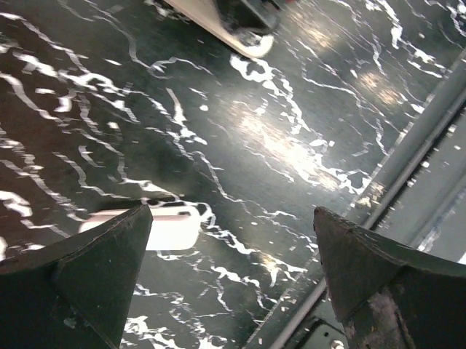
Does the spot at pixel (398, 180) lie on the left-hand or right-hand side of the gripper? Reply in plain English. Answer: Looks like right.
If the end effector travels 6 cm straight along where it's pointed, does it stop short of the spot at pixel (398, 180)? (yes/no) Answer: yes
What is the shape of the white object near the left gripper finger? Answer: It is an elongated, flat-looking bar with rounded corners.
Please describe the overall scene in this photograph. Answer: The photograph looks down on a dark surface with white marble-like veining, with two black gripper fingers entering from the lower corners. A white oblong object lies near the left finger, and another pale elongated object with a dark item beside it is partly visible at the top. A dark edge runs diagonally along the right side, and light reflects off the surface.
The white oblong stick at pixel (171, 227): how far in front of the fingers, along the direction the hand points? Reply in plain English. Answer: About 4.4 cm, forward only.
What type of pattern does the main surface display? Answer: Black marble with white veins
